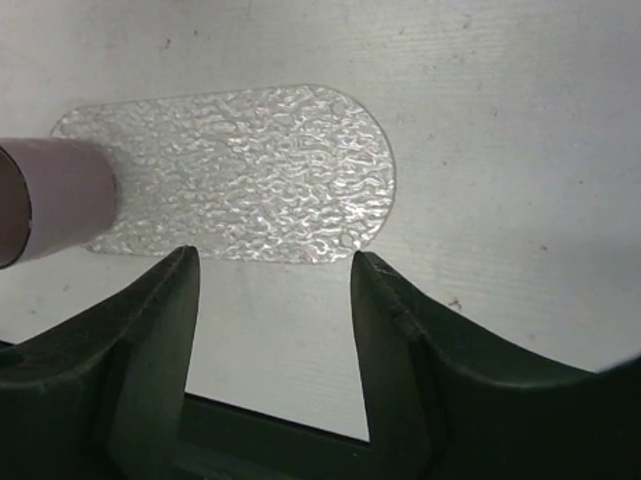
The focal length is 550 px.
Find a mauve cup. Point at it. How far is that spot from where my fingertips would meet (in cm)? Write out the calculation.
Where the fingertips would meet: at (272, 260), depth ≈ 14.9 cm
Mauve cup: at (57, 200), depth ≈ 36.6 cm
Forward = object depth - fingertip depth = 36.6 - 14.9 = 21.7 cm
Right of the fingertips ≈ -14.8 cm
Down from the fingertips ≈ -1.2 cm
Distance = √(forward² + right² + down²) = √(21.7² + (-14.8)² + (-1.2)²) = 26.3 cm
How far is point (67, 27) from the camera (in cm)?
42.7
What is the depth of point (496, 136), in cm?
30.9
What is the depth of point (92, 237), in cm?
43.4
